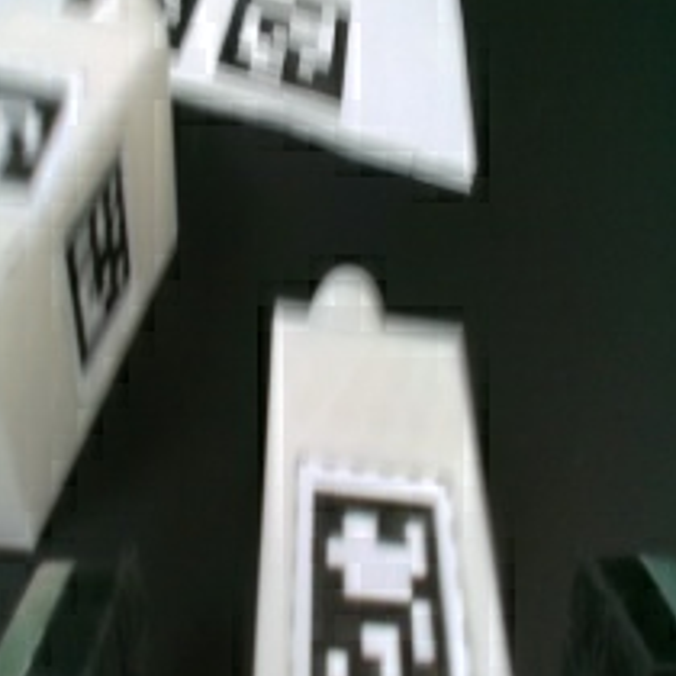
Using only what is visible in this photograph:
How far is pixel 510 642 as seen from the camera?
4.34 inches

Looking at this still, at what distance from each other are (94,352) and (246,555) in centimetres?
4.5

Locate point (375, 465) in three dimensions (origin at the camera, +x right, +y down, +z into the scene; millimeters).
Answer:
(6, 11, 81)

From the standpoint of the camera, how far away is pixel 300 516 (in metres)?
0.075

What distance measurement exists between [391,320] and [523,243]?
0.187ft

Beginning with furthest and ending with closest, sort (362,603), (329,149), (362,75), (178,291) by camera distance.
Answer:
(362,75)
(329,149)
(178,291)
(362,603)

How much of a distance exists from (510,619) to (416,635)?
0.052 metres

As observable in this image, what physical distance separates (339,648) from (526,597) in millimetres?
65

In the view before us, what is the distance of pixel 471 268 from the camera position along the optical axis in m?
0.165

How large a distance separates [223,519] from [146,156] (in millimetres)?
55

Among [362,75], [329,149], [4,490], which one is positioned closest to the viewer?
[4,490]

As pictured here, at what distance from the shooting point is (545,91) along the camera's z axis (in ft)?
0.752

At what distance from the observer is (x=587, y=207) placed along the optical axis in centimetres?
19.2

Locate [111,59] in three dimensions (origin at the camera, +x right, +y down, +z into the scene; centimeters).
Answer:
(-5.3, -3.7, 11.9)

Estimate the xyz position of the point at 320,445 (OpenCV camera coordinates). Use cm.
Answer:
(-0.3, 1.0, 8.1)

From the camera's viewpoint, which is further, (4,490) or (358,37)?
(358,37)

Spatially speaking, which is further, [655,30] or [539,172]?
[655,30]

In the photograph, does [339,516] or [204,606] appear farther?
[204,606]

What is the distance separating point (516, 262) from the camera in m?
0.170

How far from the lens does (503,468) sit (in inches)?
5.16

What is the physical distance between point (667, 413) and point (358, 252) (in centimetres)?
9.5

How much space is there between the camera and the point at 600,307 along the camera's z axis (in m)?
0.166

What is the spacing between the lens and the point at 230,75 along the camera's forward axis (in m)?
0.196
